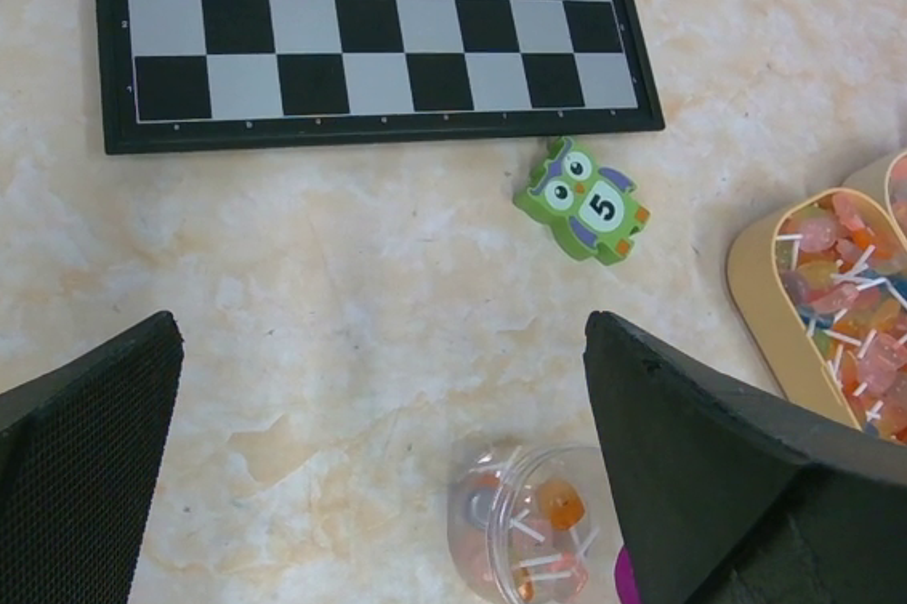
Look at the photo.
lateral correction for the tan tray seen at (794,359): Right.
camera range to the tan tray seen at (794,359): 15.4 inches.
